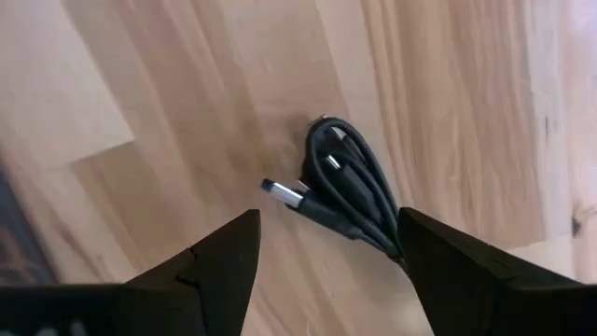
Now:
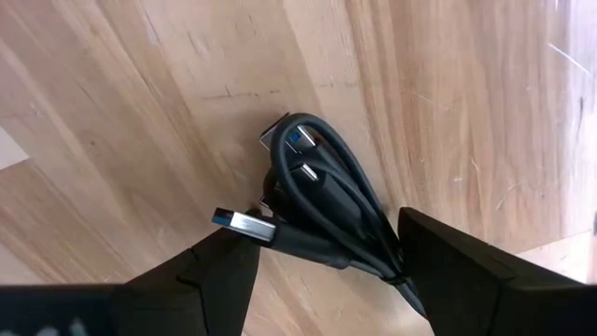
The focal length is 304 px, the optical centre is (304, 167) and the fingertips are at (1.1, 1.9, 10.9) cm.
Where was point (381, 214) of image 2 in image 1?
[390, 200]
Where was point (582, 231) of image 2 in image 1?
[562, 233]
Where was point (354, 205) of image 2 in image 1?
[368, 191]
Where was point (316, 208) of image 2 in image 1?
[336, 189]
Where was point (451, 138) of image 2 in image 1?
[446, 143]
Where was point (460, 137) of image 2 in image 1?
[453, 142]
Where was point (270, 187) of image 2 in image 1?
[304, 169]
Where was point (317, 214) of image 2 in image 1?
[337, 194]
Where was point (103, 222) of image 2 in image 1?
[175, 194]
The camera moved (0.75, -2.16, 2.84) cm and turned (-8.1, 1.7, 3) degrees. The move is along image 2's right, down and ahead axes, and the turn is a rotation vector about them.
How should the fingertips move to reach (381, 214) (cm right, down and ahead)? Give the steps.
Same point in image 1: (390, 200)
Lens distortion: small
Without the rotation = (390, 200) rotated by (8.1, -1.7, -3) degrees = (380, 153)
Shift in y = 153 − 214 = -61 px
Pixels from centre = 153 − 167 = -14 px
Depth = (focal length × move down − pixels from centre × move ahead) / shift = (304 × (-2.16) − (-14) × 2.84) / (-61) = (-656.64 − (-39.76)) / (-61) = -616.88 / (-61) = 10.1 cm
Right of the camera = (x − centre x) × depth / focal length = (381 − 304) × 10.1 / 304 = 2.6 cm
Down from the camera = (y − centre y) × depth / focal length = (214 − 167) × 10.1 / 304 = 1.6 cm
From the fingertips = (right, down, depth) − fingertips = (2.6, 1.6, 10.1) − (1.1, 1.9, 10.9) = (1.5, -0.3, -0.8) cm
Would closing now pinch that exact spot? yes
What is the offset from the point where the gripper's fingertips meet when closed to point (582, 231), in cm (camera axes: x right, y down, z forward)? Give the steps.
Same point in image 1: (562, 233)
Lens distortion: small
Without the rotation = (562, 233) rotated by (8.1, -1.7, -3) degrees = (545, 175)
Shift in y = 175 − 231 = -56 px
Pixels from centre = 175 − 167 = 8 px
Depth = (focal length × move down − pixels from centre × move ahead) / shift = (304 × (-2.16) − 8 × 2.84) / (-56) = (-656.64 − 22.72) / (-56) = -679.36 / (-56) = 12.1 cm
Right of the camera = (x − centre x) × depth / focal length = (582 − 304) × 12.1 / 304 = 11.1 cm
Down from the camera = (y − centre y) × depth / focal length = (231 − 167) × 12.1 / 304 = 2.5 cm
From the fingertips = (right, down, depth) − fingertips = (11.1, 2.5, 12.1) − (1.1, 1.9, 10.9) = (10.0, 0.6, 1.2) cm
Would closing now pinch that exact spot? no
